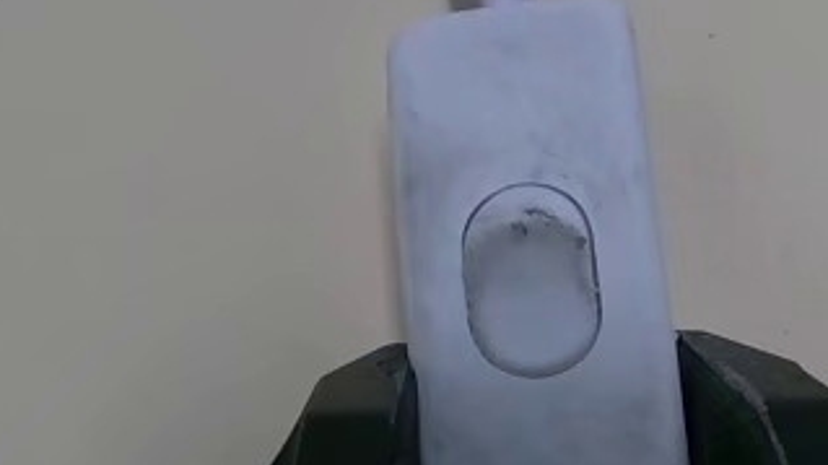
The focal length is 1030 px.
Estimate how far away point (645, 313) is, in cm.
8.8
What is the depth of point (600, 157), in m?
0.091
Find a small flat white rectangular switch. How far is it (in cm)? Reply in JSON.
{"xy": [538, 326], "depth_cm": 8.9}
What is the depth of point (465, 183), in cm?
9.1
